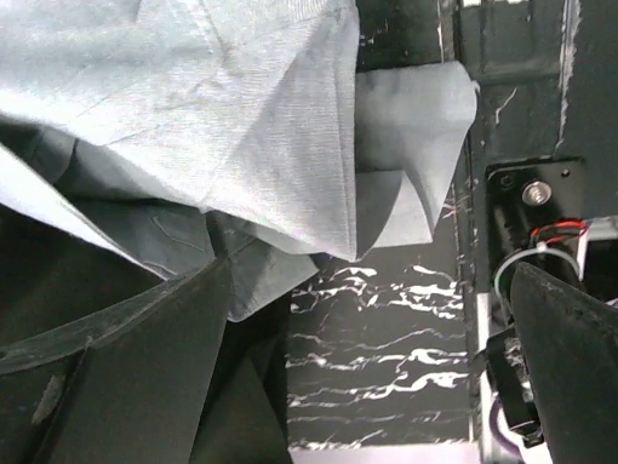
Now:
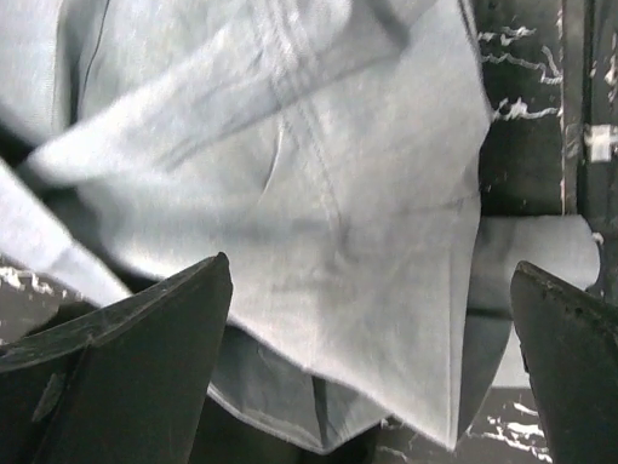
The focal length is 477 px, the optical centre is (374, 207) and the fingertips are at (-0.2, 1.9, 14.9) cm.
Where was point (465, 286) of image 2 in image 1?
[351, 101]
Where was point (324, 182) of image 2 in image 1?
[199, 9]
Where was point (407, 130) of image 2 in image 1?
out of view
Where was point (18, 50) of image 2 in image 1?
out of view
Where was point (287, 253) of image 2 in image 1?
[167, 73]
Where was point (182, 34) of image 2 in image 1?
out of view
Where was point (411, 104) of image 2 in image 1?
out of view
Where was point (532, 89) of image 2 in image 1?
out of view
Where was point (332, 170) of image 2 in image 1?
out of view
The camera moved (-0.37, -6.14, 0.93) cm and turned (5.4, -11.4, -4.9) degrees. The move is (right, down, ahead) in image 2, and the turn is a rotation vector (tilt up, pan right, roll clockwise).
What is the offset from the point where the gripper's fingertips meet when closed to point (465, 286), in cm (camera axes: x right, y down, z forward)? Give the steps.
Match in image 1: (351, 101)
Lens distortion: small
Without the rotation = (351, 101) rotated by (-5.4, 11.4, 4.9) degrees = (453, 149)
Parallax in y = 149 − 286 = -137 px
Pixels from centre = 149 − 207 = -58 px
Depth = (focal length × move down − pixels from centre × move ahead) ÷ parallax = (477 × (-6.14) − (-58) × 0.93) ÷ (-137) = (-2928.78 − (-53.94)) ÷ (-137) = -2874.84 ÷ (-137) = 21.0 cm
Right of the camera = (x − centre x) × depth ÷ focal length = (465 − 374) × 21.0 ÷ 477 = 4.0 cm
Down from the camera = (y − centre y) × depth ÷ focal length = (286 − 207) × 21.0 ÷ 477 = 3.5 cm
Offset = (right, down, depth) − fingertips = (4.0, 3.5, 21.0) − (-0.2, 1.9, 14.9) = (4.2, 1.6, 6.1) cm
Is that point where the fingertips would close? no
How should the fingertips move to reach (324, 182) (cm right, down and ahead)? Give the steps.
Match in image 1: (199, 9)
Lens distortion: small
Without the rotation = (199, 9) rotated by (-5.4, 11.4, 4.9) degrees = (319, 59)
Parallax in y = 59 − 182 = -123 px
Pixels from centre = 59 − 207 = -148 px
Depth = (focal length × move down − pixels from centre × move ahead) ÷ parallax = (477 × (-6.14) − (-148) × 0.93) ÷ (-123) = (-2928.78 − (-137.64)) ÷ (-123) = -2791.14 ÷ (-123) = 22.7 cm
Right of the camera = (x − centre x) × depth ÷ focal length = (324 − 374) × 22.7 ÷ 477 = -2.4 cm
Down from the camera = (y − centre y) × depth ÷ focal length = (182 − 207) × 22.7 ÷ 477 = -1.2 cm
Offset = (right, down, depth) − fingertips = (-2.4, -1.2, 22.7) − (-0.2, 1.9, 14.9) = (-2.2, -3.1, 7.8) cm
Is that point where the fingertips would close? no
